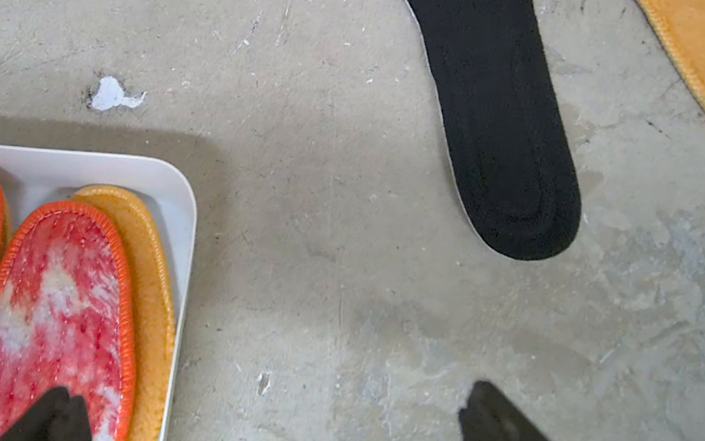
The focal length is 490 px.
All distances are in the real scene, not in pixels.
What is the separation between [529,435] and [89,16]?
0.979 feet

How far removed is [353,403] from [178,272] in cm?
10.2

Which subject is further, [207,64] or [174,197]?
[207,64]

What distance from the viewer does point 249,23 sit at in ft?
0.925

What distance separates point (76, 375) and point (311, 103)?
175mm

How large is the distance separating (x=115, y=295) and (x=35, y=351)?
4.0 cm

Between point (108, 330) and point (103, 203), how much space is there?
0.059m

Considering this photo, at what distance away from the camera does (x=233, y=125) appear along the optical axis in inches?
10.50

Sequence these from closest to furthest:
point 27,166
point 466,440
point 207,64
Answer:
1. point 466,440
2. point 27,166
3. point 207,64

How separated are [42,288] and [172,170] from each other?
78 millimetres

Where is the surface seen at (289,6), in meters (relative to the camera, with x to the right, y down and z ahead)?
(-0.040, -0.126, 0.289)

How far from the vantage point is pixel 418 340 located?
0.259m

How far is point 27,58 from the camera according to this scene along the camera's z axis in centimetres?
25.4

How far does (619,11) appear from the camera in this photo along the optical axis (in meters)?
0.323

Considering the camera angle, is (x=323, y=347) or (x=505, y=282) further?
(x=505, y=282)

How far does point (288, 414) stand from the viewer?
0.241 m

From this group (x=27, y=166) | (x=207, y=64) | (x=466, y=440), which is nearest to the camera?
(x=466, y=440)

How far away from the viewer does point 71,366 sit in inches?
8.26

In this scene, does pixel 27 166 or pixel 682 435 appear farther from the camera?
pixel 682 435

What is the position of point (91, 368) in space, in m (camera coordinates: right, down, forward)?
(-0.117, 0.061, 0.211)

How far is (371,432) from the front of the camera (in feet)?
0.808

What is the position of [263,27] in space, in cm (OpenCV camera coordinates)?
(-5.6, -11.1, 28.3)

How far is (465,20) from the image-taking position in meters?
0.296
